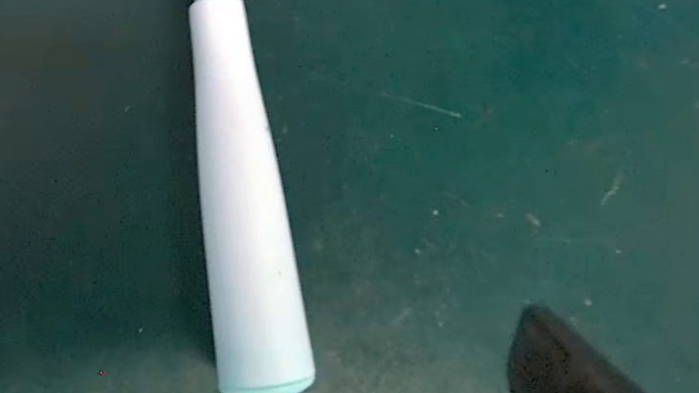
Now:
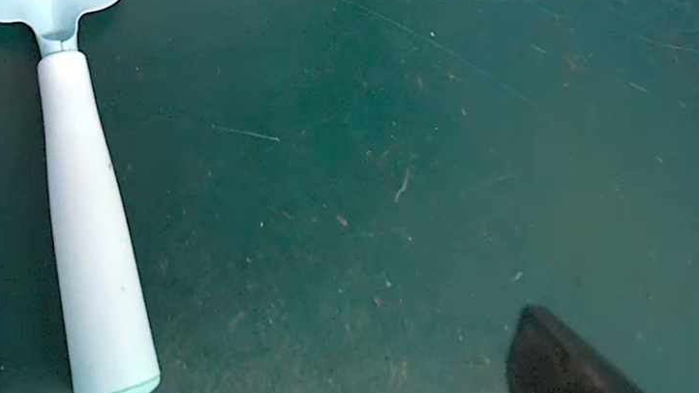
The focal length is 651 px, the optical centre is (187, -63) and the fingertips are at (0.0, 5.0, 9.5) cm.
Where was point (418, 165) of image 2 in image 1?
[633, 164]
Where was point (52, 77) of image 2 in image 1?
[205, 22]
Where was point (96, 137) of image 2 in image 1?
[251, 94]
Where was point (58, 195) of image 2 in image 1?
[207, 155]
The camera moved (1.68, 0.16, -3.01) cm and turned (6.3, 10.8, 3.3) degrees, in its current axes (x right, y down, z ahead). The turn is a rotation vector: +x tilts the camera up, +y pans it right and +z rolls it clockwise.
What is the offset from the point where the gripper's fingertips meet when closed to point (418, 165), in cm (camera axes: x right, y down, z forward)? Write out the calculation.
In image 1: (633, 164)
Lens distortion: small
Without the rotation = (633, 164) rotated by (-6.3, -10.8, -3.3) degrees = (498, 198)
Parallax in x = 498 - 418 = 80 px
Pixels from centre = 498 - 187 = 311 px
Depth = (focal length * move right - pixels from centre * move ahead) / parallax = (651 * 1.68 - 311 * (-3.01)) / 80 = (1093.68 - (-936.11)) / 80 = 2029.79 / 80 = 25.4 cm
Right of the camera: about 9.0 cm
Down from the camera: about 8.3 cm
From the fingertips = (right, down, depth) - fingertips = (9.0, 8.3, 25.4) - (0.0, 5.0, 9.5) = (9.0, 3.3, 15.9) cm
Would closing now pinch that exact spot? no
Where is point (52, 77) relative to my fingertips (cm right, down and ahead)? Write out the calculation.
In image 1: (205, 22)
Lens distortion: small
Without the rotation = (205, 22) rotated by (-6.3, -10.8, -3.3) degrees = (88, 100)
Parallax in x = 88 - 52 = 36 px
Pixels from centre = 88 - 187 = -99 px
Depth = (focal length * move right - pixels from centre * move ahead) / parallax = (651 * 1.68 - (-99) * (-3.01)) / 36 = (1093.68 - 297.99) / 36 = 795.69 / 36 = 22.1 cm
Right of the camera: about -4.6 cm
Down from the camera: about 4.4 cm
From the fingertips = (right, down, depth) - fingertips = (-4.6, 4.4, 22.1) - (0.0, 5.0, 9.5) = (-4.6, -0.6, 12.6) cm
Would closing now pinch that exact spot? no
